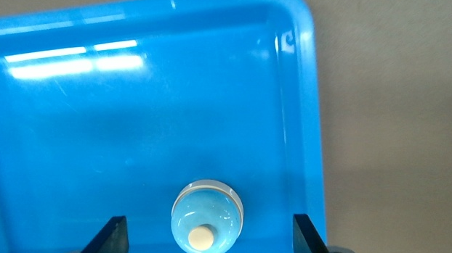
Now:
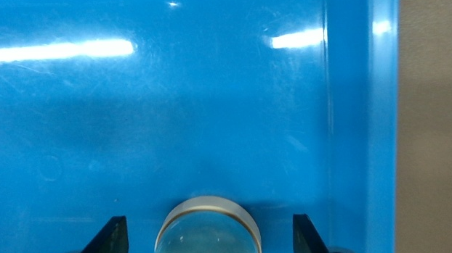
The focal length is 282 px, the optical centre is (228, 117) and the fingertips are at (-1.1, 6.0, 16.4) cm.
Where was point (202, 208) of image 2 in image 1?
[201, 187]
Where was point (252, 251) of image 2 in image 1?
[235, 215]
